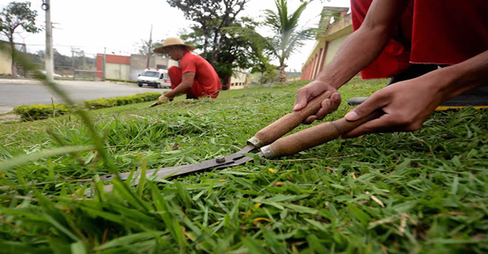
Guess how far the straw hat located at 171,43 is from the lens. I need it in inches. A rough figure will do. Number only.

110

What's the camera depth reading for the worker wearing straw hat located at 189,72? I need it in inches. A rough figure will do. Number only.

106

The spot at 283,147 is less than 55 in from camera, true? Write 1 for yes and 0 for no.

1

Is it the case that the spot at 358,44 is closer to the camera than the spot at 134,204? Write 1 for yes and 0 for no.

0

How far into the scene is the spot at 389,14, counting from the camera? I need it in inches. A rough figure will do. Number only.

46

Distance of the worker wearing straw hat located at 189,72 relative to the straw hat located at 171,43? I need it in inches. A rough figure will do. Number only.

15

How far is it from the spot at 389,14 over to the spot at 134,204? I need it in inches. A rough figure will do. Number only.

49

